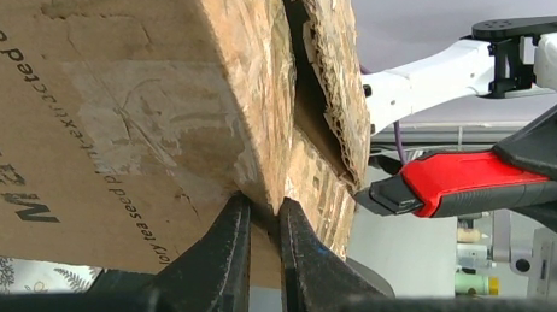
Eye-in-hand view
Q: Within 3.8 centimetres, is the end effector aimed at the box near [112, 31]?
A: Nope
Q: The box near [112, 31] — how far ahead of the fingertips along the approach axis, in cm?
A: Still 0.5 centimetres.
